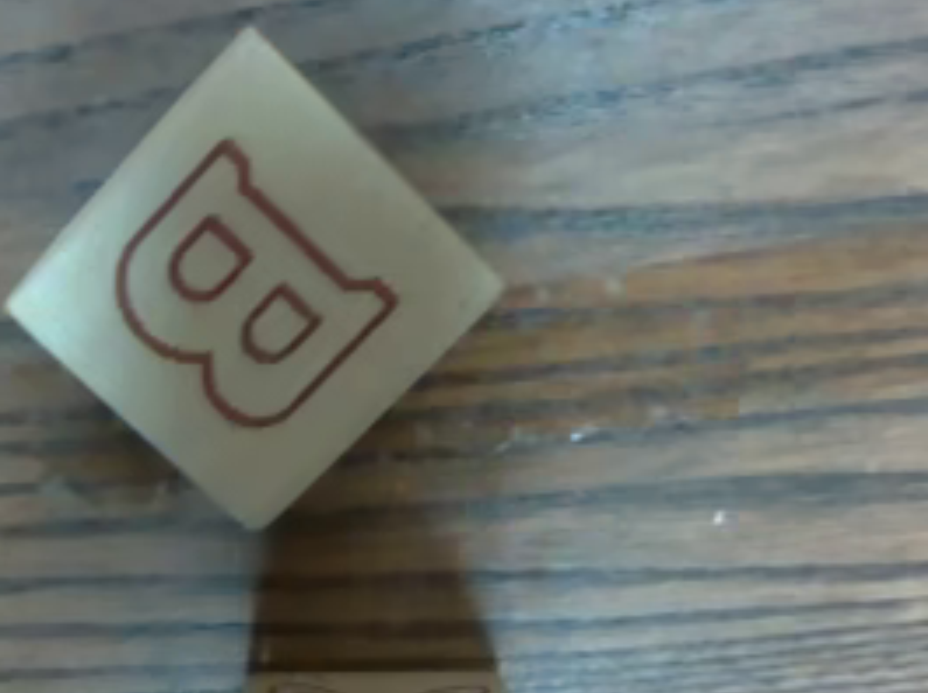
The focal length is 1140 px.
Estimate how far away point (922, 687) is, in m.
0.14
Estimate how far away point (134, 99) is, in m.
0.12
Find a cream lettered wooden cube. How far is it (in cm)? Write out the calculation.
Location: (257, 285)
Opposite edges: (119, 415), (379, 155)
Size in the image = sqrt((379 - 119)**2 + (415 - 155)**2) = 368 px
Actual size ~ 3.0 cm
Distance from the camera = focal length * actual size / size in the image = 1140 * 3.0 / 368 = 9.3 cm
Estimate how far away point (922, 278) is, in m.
0.12
